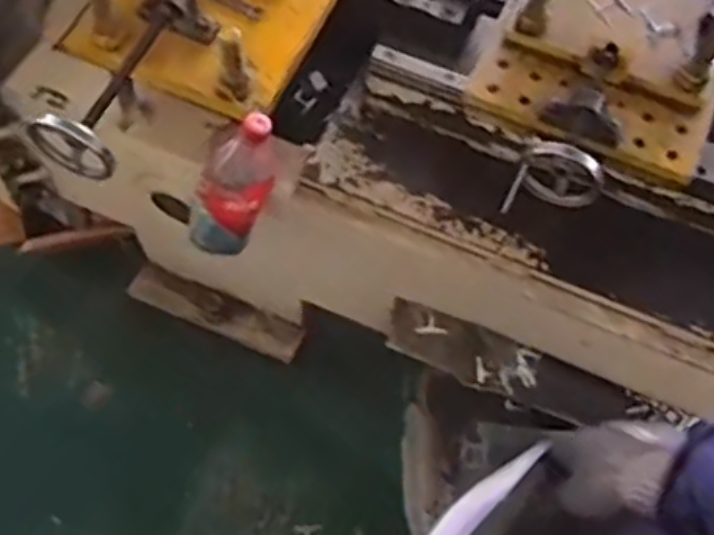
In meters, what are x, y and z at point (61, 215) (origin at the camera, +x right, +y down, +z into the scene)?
(-0.512, -0.091, 1.504)

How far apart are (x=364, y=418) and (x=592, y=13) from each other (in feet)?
2.548

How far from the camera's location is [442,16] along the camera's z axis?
3.818ft

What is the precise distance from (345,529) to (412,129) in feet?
2.245

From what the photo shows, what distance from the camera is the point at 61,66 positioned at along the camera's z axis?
1200mm

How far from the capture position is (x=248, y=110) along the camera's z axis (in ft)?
3.257

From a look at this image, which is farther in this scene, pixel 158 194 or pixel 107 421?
pixel 107 421

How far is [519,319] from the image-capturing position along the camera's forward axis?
3.785 feet

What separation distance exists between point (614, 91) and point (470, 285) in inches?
11.78

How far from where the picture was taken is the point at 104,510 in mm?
1444

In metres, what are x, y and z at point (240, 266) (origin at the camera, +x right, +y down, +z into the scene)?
(-0.195, -0.001, 1.454)

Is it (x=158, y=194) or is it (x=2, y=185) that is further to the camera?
(x=2, y=185)

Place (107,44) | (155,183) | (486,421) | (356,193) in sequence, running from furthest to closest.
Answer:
(486,421) > (155,183) > (356,193) > (107,44)

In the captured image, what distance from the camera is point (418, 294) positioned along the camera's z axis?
1222 millimetres

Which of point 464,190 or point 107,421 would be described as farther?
point 107,421

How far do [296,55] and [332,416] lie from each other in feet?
2.264

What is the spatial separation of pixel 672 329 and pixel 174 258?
85.4 cm

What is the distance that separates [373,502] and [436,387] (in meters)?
0.224

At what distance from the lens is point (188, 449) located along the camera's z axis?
149.4cm

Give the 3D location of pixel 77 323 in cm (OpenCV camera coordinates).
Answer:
(-50.9, 10.1, 158.0)

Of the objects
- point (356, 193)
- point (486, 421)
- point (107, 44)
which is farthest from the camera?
point (486, 421)

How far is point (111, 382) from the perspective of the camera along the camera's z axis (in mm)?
1535

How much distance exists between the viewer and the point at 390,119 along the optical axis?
3.799 feet
